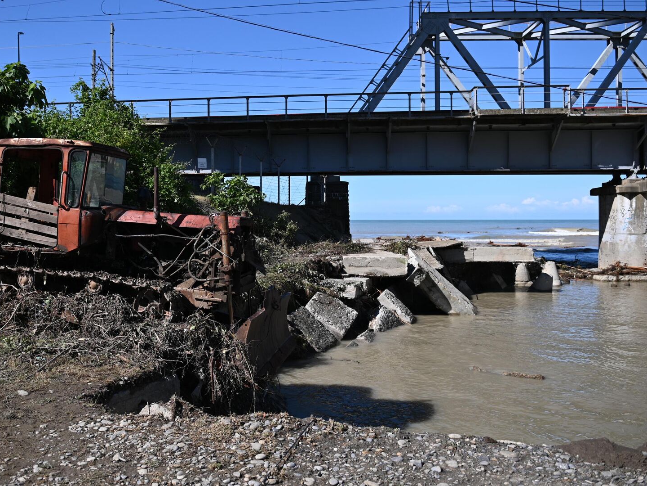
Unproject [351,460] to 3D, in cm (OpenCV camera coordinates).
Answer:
(20, 163, 421)

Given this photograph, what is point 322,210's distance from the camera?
27.4 metres

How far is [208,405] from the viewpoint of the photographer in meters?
5.69

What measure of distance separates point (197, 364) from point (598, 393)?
536cm

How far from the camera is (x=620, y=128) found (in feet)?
79.0

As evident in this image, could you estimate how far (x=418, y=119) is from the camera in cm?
2223

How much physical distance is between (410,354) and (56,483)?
691 cm

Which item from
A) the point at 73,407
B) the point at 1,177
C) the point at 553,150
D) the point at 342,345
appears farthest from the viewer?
the point at 553,150

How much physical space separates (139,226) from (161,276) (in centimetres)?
77

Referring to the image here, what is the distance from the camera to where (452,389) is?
774cm

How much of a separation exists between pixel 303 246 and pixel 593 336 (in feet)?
28.1

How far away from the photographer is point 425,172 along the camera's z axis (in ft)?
78.4

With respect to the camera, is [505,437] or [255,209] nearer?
[505,437]

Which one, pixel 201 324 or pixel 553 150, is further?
pixel 553 150

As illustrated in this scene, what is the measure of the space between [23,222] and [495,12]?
24815 millimetres

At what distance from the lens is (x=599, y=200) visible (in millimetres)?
26426

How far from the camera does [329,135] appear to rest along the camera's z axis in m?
23.5

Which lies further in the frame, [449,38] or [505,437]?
[449,38]

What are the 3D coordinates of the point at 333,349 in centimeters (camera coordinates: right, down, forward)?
(16, 188, 988)

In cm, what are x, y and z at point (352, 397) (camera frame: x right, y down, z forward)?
(37, 201, 730)

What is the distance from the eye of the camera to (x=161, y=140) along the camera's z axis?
2334 cm

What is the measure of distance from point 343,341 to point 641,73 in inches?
1162

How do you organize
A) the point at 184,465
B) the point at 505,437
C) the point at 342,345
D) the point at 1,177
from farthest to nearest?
1. the point at 342,345
2. the point at 1,177
3. the point at 505,437
4. the point at 184,465
